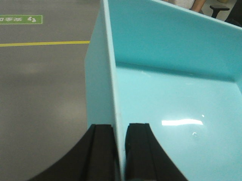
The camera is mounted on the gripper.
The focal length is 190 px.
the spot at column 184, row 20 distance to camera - 21.9 centimeters
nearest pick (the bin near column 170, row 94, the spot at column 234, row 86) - the bin near column 170, row 94
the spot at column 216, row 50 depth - 27.2 centimeters
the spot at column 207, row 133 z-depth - 26.5 centimeters
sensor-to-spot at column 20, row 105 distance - 141.7 centimeters
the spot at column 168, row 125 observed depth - 24.0 centimeters
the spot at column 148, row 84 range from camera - 26.0 centimeters
